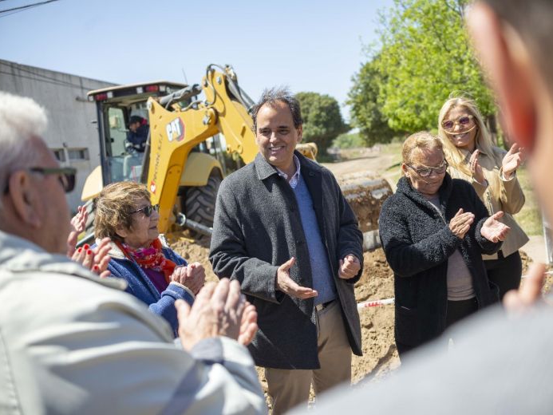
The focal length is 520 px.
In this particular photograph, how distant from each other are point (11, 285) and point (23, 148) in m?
0.35

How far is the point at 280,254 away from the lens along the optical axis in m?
3.01

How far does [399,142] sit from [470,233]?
147ft

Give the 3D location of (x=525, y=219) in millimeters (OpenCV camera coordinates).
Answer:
(4073, 202, 8491)

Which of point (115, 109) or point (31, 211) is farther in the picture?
point (115, 109)

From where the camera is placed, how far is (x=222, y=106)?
21.3ft

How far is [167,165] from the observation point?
752 centimetres

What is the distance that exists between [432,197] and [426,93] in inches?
696

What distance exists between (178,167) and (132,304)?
6593mm

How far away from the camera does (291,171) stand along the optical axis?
128 inches

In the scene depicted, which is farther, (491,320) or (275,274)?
(275,274)

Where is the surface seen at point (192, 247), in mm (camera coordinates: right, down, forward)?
(-1423, 671, 8874)

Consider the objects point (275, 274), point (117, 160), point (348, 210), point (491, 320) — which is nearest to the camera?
point (491, 320)

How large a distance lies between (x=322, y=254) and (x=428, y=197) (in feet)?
2.49

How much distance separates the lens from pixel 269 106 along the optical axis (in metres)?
3.28

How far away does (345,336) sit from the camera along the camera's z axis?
3197 mm

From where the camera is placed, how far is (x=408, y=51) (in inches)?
786

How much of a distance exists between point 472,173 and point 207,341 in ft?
8.50

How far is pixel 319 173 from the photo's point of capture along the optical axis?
328 centimetres

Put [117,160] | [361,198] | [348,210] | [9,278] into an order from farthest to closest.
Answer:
[117,160], [361,198], [348,210], [9,278]

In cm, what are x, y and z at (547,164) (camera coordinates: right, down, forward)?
(32, -5, 61)

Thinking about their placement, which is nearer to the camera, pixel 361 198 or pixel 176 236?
pixel 361 198

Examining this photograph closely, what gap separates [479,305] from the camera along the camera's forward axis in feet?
10.1
